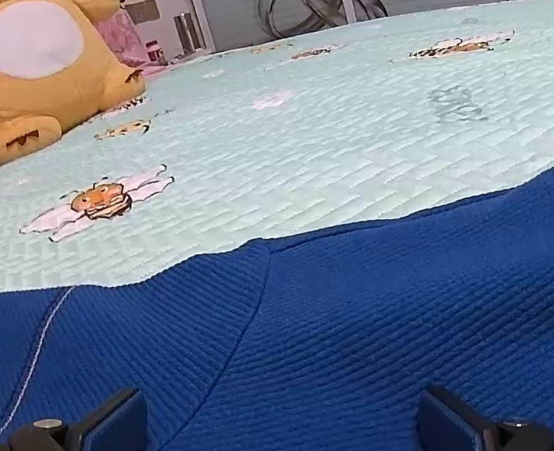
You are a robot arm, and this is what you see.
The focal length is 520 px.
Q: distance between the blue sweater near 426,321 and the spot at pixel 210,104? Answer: roughly 0.576 m
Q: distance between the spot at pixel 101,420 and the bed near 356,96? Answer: roughly 0.452 m
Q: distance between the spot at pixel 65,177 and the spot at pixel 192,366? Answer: roughly 0.450 m
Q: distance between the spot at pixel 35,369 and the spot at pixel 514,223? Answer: roughly 0.217 m
